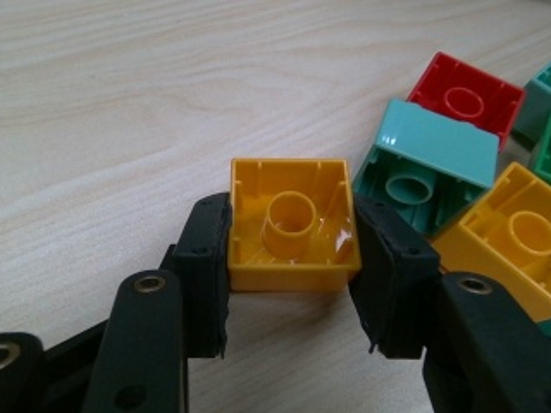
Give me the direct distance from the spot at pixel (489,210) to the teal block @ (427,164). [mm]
29
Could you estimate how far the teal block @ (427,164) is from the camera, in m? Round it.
0.10
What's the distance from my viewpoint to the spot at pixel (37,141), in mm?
126
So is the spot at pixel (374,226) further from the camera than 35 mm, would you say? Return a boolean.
true
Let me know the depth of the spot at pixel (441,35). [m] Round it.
0.18
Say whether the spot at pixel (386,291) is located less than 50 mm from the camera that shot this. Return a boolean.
false
